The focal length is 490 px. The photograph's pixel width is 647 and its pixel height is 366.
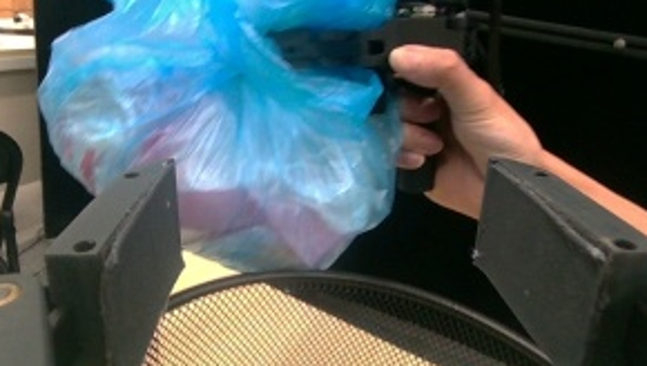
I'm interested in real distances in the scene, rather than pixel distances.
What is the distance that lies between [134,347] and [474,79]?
0.750ft

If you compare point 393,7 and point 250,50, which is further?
point 393,7

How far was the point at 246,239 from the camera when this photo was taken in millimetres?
234

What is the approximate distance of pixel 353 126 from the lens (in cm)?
25.1

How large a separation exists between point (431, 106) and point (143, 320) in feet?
0.774

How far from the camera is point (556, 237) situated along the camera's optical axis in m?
0.082

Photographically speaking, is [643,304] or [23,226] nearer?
[643,304]

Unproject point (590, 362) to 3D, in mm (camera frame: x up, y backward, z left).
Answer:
(-27, -76, -39)

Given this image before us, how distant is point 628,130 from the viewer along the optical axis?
1.027 m

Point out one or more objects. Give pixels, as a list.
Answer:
- bag (235, 83)

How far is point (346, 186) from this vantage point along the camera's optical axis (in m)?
0.248

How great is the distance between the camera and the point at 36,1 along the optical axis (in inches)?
49.37

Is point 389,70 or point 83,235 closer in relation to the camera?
point 83,235

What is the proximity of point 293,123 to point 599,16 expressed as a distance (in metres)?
0.991

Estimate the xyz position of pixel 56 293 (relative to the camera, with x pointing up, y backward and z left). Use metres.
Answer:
(-0.016, -0.067, 0.038)

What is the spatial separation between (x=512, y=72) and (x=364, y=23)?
0.940 metres

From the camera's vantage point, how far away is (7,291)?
0.209 feet

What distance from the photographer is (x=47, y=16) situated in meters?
1.290
